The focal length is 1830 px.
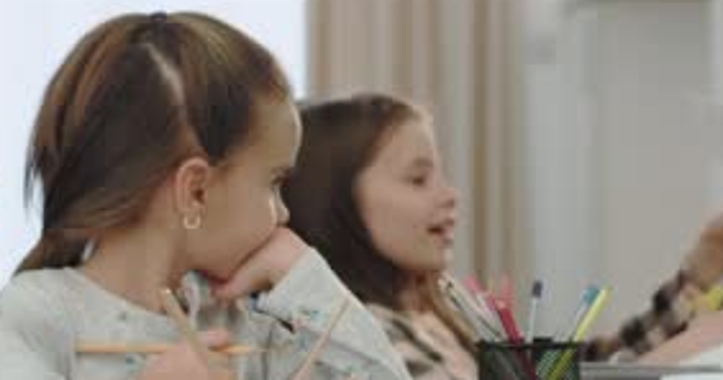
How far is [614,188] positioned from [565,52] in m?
0.38

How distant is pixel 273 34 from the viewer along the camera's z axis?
441 centimetres

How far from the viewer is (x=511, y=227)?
4.55m

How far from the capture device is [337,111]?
2.30 m

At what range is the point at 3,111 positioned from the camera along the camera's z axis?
4.12 metres

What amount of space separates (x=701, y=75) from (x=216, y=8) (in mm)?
1307

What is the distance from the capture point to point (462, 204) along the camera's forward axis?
4.47m

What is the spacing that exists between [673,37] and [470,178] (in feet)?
2.26

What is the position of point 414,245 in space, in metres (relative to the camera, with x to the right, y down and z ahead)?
(0.06, 0.07, 2.19)

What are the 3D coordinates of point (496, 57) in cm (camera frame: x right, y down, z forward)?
(33, -33, 450)

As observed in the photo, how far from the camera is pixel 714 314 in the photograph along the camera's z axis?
6.85 ft

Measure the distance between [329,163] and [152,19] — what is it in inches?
20.6

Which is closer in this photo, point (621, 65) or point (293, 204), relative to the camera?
point (293, 204)

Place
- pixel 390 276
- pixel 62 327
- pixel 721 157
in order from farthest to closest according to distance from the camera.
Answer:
pixel 721 157
pixel 390 276
pixel 62 327

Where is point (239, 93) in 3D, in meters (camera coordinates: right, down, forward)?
(-0.12, -0.09, 1.74)

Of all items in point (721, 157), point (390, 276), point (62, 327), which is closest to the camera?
point (62, 327)

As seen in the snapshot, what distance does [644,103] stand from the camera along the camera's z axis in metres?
4.74

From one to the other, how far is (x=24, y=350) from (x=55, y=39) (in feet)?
9.35

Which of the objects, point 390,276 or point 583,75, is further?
point 583,75

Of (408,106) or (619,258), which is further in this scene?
(619,258)

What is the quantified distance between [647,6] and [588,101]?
286mm

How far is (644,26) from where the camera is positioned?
4696 millimetres

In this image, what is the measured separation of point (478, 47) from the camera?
4.52m
